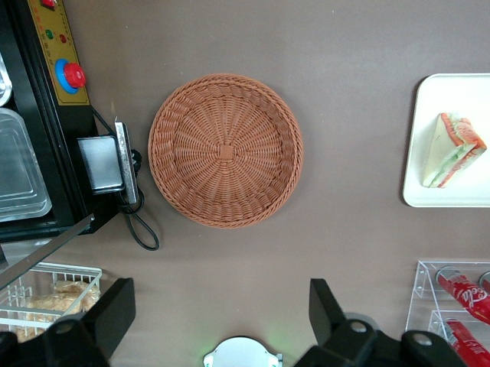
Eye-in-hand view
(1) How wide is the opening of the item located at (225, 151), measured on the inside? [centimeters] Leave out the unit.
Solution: 27.3
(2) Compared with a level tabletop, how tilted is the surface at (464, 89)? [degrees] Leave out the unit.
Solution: 1
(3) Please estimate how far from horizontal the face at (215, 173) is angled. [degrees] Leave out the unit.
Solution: 2
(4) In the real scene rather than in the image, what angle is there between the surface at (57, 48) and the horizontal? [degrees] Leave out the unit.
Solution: 88
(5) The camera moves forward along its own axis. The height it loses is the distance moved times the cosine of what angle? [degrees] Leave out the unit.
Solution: 15
